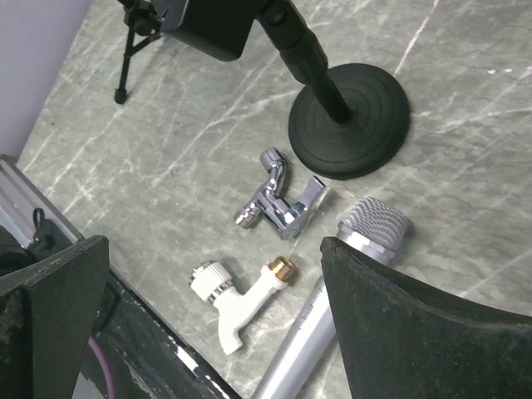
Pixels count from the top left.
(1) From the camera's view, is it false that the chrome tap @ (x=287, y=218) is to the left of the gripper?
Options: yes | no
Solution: yes
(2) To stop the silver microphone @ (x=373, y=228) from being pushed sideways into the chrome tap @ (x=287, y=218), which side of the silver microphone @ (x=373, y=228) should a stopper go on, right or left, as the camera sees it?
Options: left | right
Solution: left
